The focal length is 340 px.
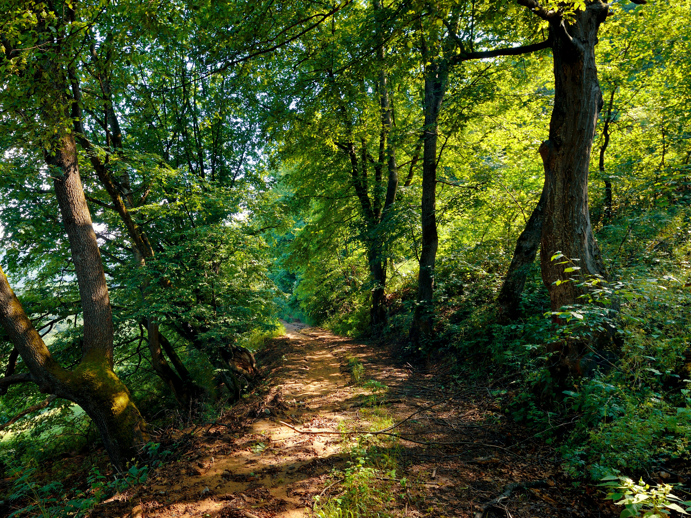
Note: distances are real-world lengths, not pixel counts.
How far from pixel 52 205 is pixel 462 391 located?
937 cm

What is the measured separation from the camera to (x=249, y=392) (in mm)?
7931

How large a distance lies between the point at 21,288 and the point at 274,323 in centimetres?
641

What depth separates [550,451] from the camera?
3879mm

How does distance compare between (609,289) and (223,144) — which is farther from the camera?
(223,144)

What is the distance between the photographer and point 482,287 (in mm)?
7857

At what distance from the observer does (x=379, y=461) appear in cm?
386

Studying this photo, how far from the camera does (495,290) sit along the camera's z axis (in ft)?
25.2

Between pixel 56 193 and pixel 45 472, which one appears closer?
pixel 56 193

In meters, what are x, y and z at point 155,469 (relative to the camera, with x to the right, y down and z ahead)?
(-2.52, 2.77, 4.22)

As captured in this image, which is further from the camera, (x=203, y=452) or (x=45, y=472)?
(x=45, y=472)

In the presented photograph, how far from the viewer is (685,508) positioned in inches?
101

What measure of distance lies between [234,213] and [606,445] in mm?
8345

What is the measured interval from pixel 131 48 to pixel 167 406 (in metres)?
9.32

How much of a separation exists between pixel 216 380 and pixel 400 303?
6994 mm

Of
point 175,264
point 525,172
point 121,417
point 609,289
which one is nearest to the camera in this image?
point 609,289

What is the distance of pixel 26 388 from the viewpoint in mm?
7519

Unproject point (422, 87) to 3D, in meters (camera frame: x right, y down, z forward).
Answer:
(2.16, -5.05, 10.43)

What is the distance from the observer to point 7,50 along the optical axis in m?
4.11

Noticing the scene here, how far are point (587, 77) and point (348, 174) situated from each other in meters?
8.75

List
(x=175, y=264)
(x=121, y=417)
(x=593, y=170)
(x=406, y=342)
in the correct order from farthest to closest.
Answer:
(x=406, y=342)
(x=593, y=170)
(x=175, y=264)
(x=121, y=417)

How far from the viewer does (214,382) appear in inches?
381

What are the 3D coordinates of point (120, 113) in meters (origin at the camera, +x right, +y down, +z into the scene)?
(-7.11, -4.59, 9.96)
